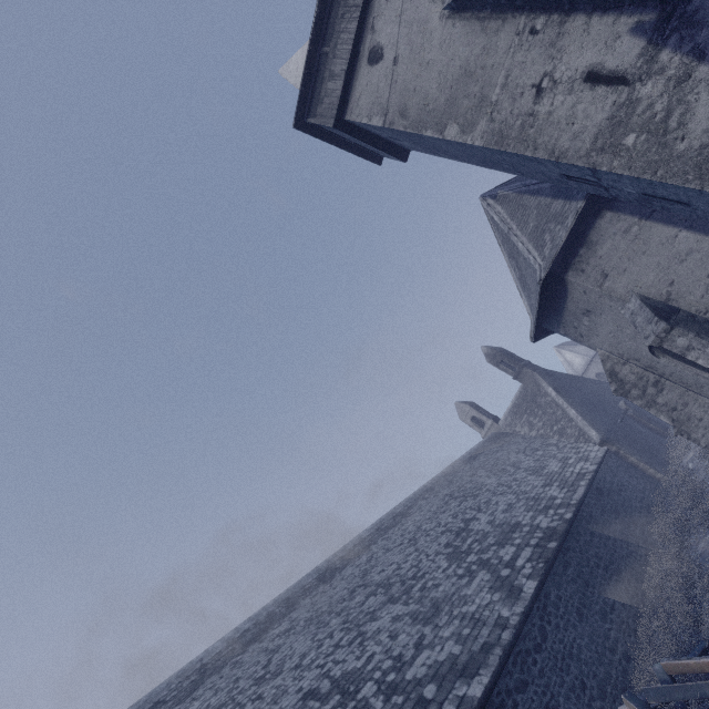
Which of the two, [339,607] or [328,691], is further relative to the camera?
[339,607]

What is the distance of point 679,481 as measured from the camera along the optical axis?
14562 millimetres

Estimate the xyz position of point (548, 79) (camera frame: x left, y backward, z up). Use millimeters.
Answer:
(-3820, -6965, 5409)

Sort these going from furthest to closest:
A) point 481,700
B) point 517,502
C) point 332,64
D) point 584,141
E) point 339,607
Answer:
1. point 517,502
2. point 339,607
3. point 332,64
4. point 481,700
5. point 584,141

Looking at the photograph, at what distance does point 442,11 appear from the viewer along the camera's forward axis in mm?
8234

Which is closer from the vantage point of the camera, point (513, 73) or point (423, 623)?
point (513, 73)

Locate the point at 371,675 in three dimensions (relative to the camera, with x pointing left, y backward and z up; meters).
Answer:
(-0.42, -8.75, -7.92)

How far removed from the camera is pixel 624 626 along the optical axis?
388 inches

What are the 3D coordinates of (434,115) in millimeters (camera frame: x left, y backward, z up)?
(-1968, -8688, 5850)

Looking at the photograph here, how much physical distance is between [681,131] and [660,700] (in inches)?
412

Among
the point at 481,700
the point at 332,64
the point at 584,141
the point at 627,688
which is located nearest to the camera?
the point at 584,141

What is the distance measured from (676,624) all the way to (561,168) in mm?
10997

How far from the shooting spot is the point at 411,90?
29.7 feet

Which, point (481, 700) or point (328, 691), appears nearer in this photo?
point (481, 700)

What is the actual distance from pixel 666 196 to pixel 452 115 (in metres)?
4.80

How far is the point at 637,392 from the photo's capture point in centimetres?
1155

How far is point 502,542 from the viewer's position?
12.7m

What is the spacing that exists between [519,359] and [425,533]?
17431 millimetres

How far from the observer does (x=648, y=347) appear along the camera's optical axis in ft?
35.4

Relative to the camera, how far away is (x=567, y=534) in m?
12.1

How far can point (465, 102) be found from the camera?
8133 mm

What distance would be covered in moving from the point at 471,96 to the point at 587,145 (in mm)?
2915

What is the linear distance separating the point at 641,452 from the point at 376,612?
1661 cm
